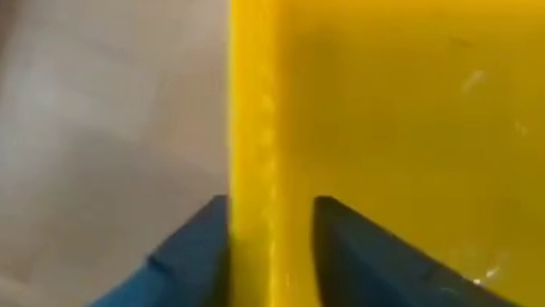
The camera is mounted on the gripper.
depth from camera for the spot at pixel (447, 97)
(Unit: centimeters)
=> around 14.7 centimeters
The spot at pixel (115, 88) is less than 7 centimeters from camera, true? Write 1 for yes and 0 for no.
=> 0
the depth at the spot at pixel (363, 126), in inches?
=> around 5.7 inches
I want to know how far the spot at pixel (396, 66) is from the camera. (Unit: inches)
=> around 5.7 inches
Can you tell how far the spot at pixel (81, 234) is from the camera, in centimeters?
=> around 15.0 centimeters
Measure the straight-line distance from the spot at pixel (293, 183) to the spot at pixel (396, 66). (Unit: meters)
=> around 0.044 meters
